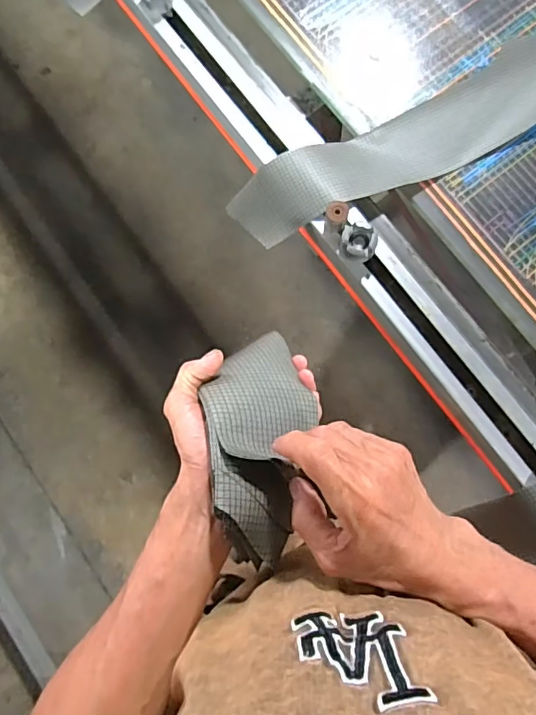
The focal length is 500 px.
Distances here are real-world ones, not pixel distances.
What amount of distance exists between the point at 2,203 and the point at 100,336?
0.435 m

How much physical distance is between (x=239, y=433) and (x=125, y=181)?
1131mm

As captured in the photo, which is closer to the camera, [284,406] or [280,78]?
[284,406]

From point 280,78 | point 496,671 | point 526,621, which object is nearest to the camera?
point 496,671

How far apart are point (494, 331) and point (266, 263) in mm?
643

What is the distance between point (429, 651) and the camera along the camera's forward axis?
26.5 centimetres

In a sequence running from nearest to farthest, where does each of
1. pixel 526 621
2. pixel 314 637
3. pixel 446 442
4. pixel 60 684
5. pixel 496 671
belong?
pixel 496 671 < pixel 314 637 < pixel 526 621 < pixel 60 684 < pixel 446 442

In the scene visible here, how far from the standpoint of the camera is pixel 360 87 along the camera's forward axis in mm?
565

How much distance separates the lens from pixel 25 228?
1302mm

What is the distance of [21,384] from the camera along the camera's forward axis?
49.92 inches

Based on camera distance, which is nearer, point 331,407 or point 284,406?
point 284,406

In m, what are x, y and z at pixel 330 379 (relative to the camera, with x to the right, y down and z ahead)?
(0.157, 0.053, 1.229)

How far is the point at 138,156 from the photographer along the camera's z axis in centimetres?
129.4

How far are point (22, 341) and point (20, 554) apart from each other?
1.626 feet

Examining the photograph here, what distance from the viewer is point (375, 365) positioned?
1210mm

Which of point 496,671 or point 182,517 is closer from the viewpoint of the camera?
point 496,671

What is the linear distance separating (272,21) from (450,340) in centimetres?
43.9

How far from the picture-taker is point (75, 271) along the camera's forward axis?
1.280 meters

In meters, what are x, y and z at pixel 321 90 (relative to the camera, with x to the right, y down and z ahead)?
(0.065, -0.322, 0.572)

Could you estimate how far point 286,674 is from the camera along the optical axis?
25.1 centimetres

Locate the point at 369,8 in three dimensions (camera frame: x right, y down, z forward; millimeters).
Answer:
(126, -430, 573)

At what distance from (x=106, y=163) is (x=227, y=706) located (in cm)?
132.2

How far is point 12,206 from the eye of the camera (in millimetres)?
1308
